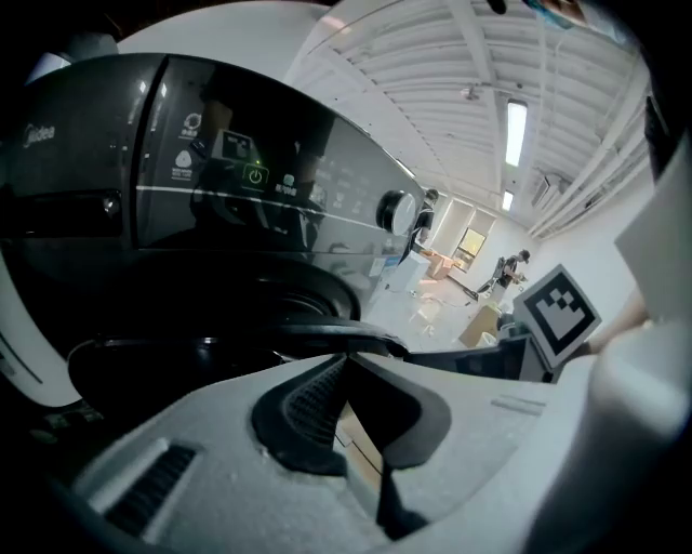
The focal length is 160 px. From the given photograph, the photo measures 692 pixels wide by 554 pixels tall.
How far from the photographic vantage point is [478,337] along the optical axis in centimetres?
172.4

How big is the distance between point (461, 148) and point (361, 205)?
12.840 feet

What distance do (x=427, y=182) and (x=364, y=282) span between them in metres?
6.255

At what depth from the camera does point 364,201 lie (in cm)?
18.4

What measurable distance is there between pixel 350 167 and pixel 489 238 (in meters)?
5.831

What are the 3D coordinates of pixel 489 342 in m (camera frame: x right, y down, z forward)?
(1.632, 0.790, 1.422)

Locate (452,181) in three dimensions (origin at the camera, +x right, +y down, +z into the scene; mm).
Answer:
(3143, -2701, 3935)

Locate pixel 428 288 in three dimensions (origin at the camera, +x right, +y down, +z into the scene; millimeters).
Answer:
(1794, 331, 3297)

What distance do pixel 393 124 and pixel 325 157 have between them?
4098 millimetres

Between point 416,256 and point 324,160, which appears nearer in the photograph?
point 324,160

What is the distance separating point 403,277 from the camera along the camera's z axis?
105.46 inches

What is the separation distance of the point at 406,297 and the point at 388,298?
43.9 cm

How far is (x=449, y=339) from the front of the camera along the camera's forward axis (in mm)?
1897

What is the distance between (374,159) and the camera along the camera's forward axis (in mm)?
159

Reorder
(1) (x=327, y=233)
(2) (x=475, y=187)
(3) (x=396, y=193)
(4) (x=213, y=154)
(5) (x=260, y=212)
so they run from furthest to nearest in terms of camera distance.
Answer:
(2) (x=475, y=187)
(3) (x=396, y=193)
(1) (x=327, y=233)
(5) (x=260, y=212)
(4) (x=213, y=154)

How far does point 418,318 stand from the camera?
6.953 feet

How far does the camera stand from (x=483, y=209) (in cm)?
403.8

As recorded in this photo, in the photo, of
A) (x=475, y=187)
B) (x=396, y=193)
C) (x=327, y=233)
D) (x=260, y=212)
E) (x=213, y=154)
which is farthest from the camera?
(x=475, y=187)

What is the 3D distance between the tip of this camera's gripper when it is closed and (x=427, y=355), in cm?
9.0

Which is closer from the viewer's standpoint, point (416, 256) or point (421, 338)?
point (421, 338)

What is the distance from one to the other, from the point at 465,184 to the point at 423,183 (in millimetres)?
1660

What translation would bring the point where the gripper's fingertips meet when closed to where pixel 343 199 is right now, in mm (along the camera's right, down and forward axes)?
(-10, -130, 52)

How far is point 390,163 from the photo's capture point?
0.583 feet

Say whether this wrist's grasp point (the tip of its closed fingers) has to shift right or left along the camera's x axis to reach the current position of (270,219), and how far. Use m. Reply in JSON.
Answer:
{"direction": "left", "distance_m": 0.070}

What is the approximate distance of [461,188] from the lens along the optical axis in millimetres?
4120

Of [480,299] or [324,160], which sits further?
[480,299]

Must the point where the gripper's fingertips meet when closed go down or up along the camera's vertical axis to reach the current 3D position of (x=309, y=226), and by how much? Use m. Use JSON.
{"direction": "up", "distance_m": 0.099}
